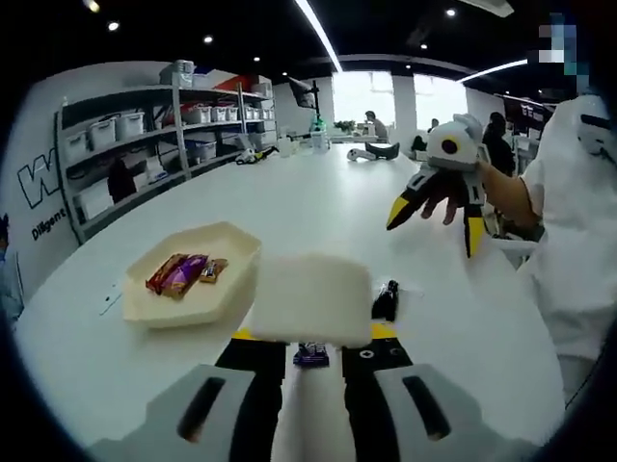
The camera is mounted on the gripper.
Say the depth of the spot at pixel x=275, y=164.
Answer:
about 97.8 centimeters
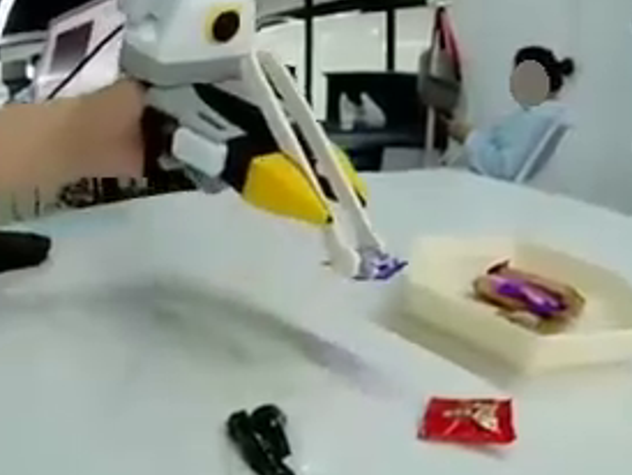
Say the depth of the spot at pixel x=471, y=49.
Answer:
about 254.8 centimeters
